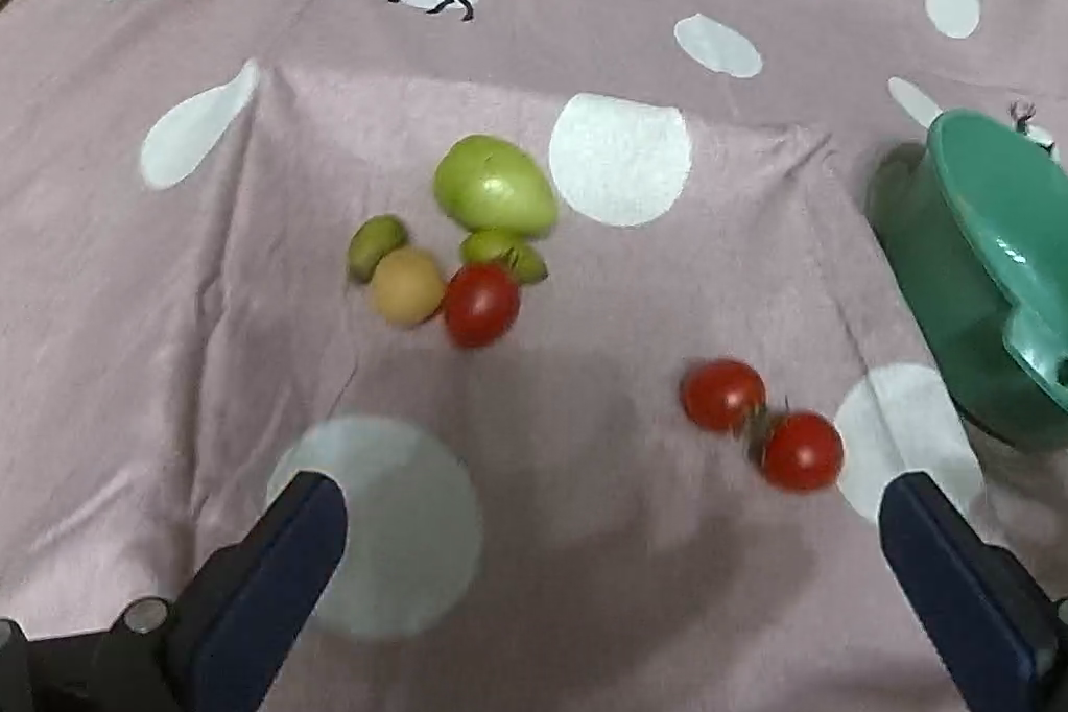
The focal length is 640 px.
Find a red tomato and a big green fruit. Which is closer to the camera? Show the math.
Red tomato: pixel (481, 299), depth ≈ 20.9 cm
Big green fruit: pixel (488, 181), depth ≈ 23.3 cm
Depths: 20.9 < 23.3
Closer to the camera: red tomato
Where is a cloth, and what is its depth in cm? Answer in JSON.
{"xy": [603, 699], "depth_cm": 16.0}
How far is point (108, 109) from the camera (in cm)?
21.2
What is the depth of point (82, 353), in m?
0.157
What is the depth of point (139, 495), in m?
0.122
